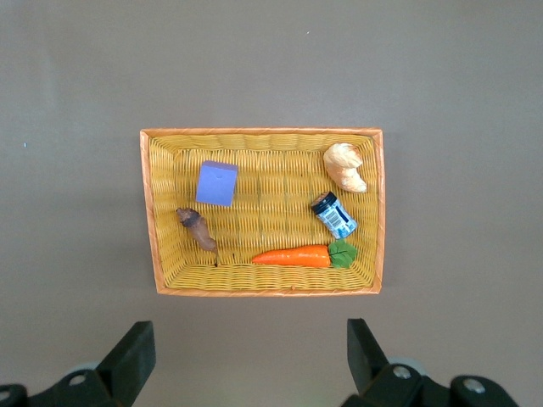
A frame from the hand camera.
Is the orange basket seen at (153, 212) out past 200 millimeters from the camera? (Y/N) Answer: Y.
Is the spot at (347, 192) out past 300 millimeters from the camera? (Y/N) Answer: Y.
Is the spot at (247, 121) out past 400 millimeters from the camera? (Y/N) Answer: Y.
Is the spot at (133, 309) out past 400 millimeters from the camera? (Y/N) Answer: Y.
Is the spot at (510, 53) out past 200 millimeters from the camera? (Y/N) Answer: Y.
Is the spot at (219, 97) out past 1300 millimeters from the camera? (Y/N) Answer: N.
